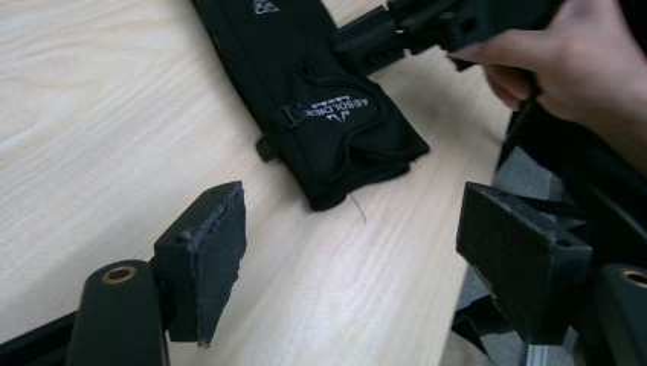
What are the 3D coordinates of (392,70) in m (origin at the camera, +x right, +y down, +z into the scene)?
(0.058, -0.094, 0.276)

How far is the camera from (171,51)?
190 millimetres

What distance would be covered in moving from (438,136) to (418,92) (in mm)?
43

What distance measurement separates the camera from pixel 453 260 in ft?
0.719

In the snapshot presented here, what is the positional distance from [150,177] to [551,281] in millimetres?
158

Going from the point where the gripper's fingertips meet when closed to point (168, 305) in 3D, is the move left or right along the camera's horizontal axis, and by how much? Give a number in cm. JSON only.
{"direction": "left", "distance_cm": 4.1}

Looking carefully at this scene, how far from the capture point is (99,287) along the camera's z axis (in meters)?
0.061

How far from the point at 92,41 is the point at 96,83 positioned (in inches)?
1.03

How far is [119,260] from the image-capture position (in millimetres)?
137

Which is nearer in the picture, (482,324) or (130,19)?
(130,19)

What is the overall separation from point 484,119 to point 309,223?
0.715 feet

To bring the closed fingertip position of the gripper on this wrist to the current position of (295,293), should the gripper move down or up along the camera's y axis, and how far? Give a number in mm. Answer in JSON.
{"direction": "down", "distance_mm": 47}

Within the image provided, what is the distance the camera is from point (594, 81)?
7.61 inches

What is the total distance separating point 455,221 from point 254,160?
14.7cm

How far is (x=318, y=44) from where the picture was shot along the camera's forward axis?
8.67 inches

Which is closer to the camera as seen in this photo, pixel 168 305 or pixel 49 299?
pixel 168 305

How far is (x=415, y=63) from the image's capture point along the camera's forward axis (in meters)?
0.296

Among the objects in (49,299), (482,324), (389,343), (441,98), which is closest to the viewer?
(49,299)

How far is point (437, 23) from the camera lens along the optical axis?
18.4cm

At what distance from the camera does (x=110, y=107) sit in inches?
6.34

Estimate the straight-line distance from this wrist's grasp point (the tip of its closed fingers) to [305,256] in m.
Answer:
0.071

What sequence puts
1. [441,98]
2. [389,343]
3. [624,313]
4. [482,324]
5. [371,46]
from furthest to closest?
[482,324], [441,98], [371,46], [389,343], [624,313]

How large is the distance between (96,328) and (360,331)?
142mm

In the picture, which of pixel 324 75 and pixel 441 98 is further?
pixel 441 98

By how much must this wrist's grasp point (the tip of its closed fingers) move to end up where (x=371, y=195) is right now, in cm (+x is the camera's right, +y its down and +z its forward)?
(2.1, 0.1, 9.7)

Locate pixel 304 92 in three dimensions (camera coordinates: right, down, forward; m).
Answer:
(-0.011, -0.053, 0.192)

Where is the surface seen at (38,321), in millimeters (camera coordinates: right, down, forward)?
(-103, 50, 119)
